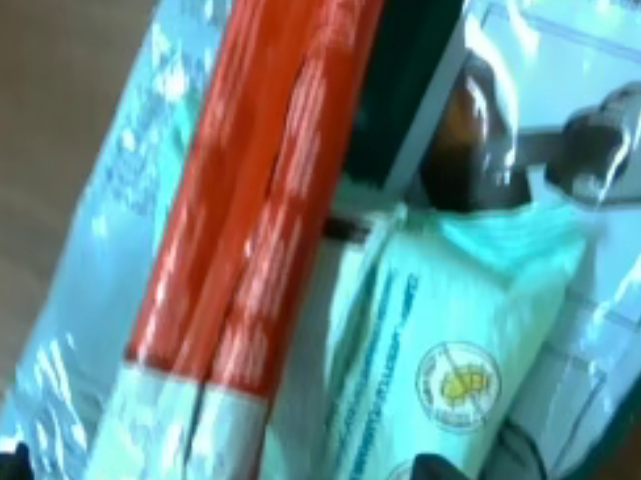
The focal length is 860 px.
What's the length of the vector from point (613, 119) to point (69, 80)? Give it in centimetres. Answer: 14 cm
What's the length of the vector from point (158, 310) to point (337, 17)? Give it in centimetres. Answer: 6 cm
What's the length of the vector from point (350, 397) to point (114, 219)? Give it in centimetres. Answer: 8 cm
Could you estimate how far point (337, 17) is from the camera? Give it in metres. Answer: 0.14 m
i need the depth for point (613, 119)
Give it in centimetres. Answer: 14 cm
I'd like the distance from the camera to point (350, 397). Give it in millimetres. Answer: 140 mm
